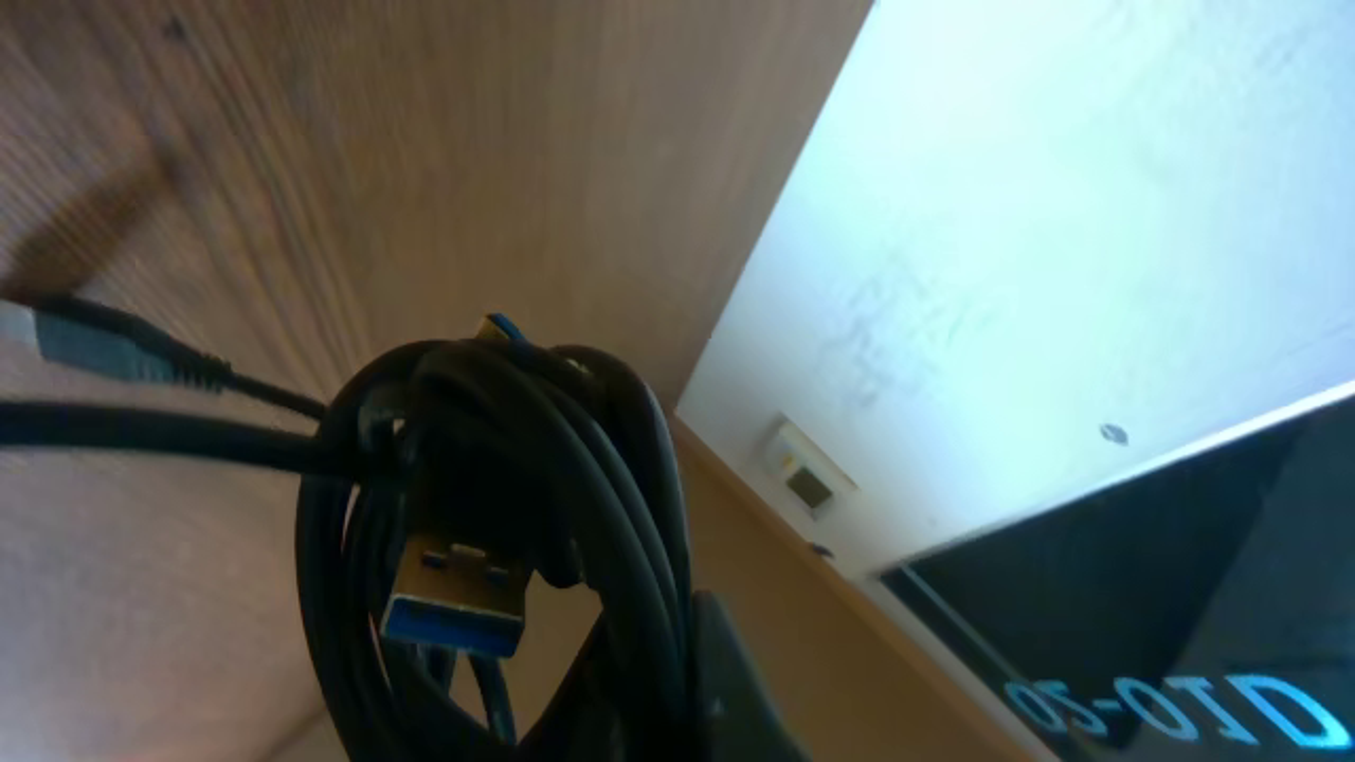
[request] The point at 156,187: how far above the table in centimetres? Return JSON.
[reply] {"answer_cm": 0.0}
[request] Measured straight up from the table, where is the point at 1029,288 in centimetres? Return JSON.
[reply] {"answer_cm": 20.7}
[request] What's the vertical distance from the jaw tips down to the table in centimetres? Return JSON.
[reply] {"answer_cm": 17.2}
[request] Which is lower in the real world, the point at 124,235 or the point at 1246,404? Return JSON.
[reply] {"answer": "point at 124,235"}
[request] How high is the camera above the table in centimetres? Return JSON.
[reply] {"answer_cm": 16.7}
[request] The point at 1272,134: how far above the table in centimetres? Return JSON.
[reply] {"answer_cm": 22.8}
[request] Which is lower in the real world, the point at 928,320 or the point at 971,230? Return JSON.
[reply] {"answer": "point at 971,230"}
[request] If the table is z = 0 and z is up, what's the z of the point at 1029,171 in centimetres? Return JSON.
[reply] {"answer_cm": 15.0}
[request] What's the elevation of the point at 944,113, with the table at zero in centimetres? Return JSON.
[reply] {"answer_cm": 8.1}
